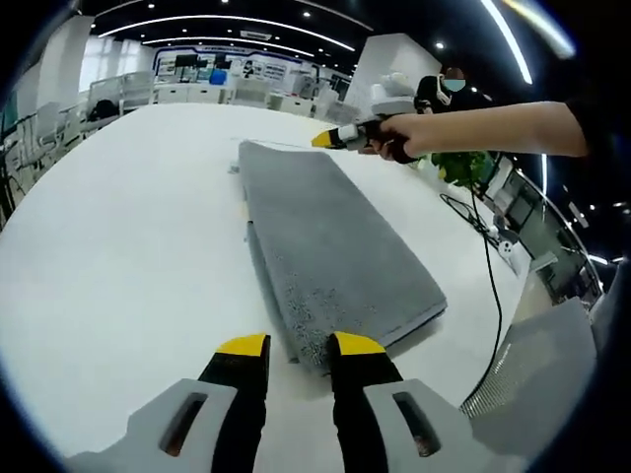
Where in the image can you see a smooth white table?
(128, 227)

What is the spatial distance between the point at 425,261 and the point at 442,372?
171mm

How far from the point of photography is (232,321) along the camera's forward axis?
0.13 metres

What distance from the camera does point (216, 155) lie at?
324mm

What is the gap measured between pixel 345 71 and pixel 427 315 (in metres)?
6.67

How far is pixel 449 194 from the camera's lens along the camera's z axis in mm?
743

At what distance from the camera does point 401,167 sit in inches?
29.43

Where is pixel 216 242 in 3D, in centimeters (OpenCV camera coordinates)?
(-8.9, 0.3, 18.3)

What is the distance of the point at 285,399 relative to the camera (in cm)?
10.3

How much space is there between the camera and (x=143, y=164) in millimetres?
241

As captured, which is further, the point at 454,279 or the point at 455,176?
the point at 455,176

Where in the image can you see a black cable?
(490, 266)

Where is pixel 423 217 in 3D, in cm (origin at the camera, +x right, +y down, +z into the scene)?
(24.7, -4.9, 41.0)

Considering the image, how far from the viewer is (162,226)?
17.2cm

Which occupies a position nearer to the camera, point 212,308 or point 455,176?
point 212,308

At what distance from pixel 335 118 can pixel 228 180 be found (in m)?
2.99

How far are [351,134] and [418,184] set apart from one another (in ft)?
1.48

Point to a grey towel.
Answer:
(330, 246)

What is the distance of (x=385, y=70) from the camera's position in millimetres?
2443

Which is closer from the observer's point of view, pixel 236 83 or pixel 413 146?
pixel 413 146
